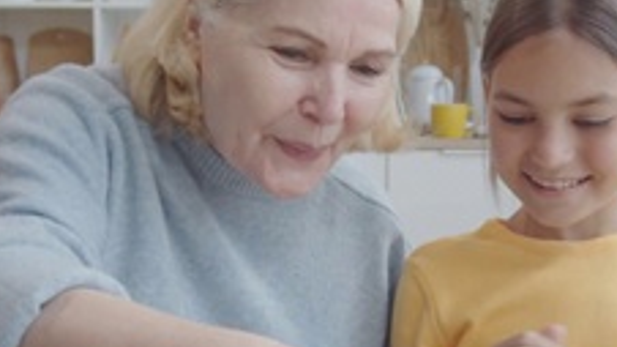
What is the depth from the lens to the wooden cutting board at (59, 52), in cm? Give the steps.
Opposite edges: (26, 55), (93, 41)
True size across the view ≈ 23.8 cm
Apparent size = sqrt((93 - 26)^2 + (55 - 41)^2) = 68 px
Focal length ≈ 1190 px
Distance = focal length * true size / apparent size = 1190 * 23.8 / 68 = 416.5 cm
